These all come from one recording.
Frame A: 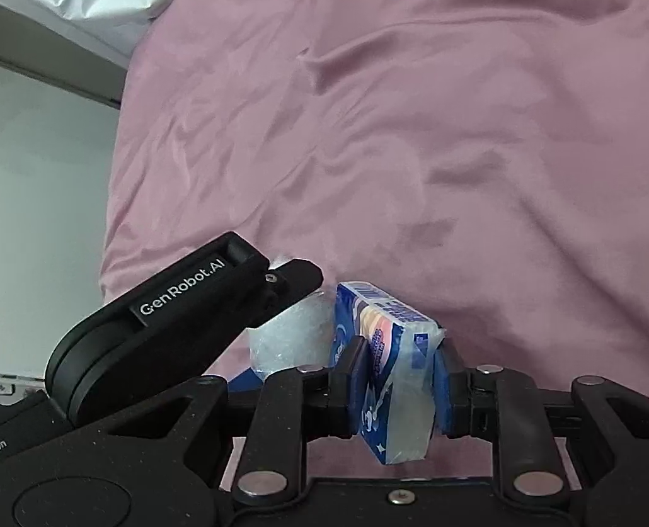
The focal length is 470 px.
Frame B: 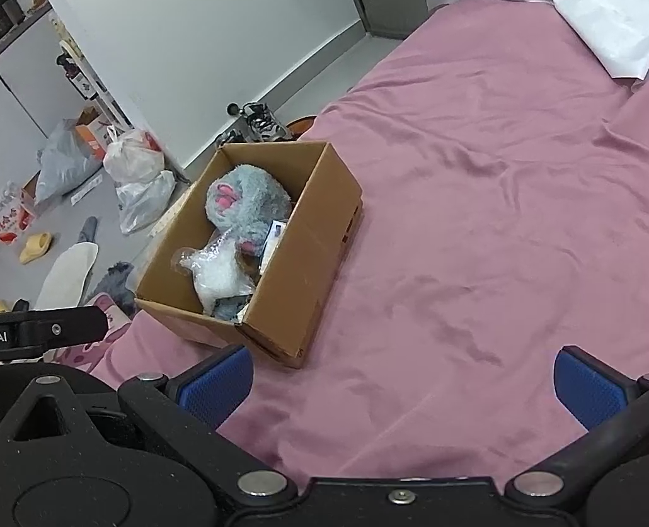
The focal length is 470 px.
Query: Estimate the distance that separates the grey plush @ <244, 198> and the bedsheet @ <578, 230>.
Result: about 319 millimetres
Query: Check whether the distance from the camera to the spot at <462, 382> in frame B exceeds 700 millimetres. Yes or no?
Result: no
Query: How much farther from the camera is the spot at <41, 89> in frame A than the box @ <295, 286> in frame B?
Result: 873 millimetres
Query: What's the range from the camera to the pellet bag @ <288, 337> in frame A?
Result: about 210 millimetres
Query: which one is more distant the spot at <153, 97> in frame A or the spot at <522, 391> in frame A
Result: the spot at <153, 97> in frame A
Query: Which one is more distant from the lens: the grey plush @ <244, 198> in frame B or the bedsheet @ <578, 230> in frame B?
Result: the grey plush
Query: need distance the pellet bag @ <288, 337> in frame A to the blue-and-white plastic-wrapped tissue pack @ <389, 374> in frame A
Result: about 94 millimetres
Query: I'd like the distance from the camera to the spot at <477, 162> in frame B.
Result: about 444 millimetres
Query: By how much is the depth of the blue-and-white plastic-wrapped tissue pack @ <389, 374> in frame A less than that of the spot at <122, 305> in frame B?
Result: 1179 millimetres
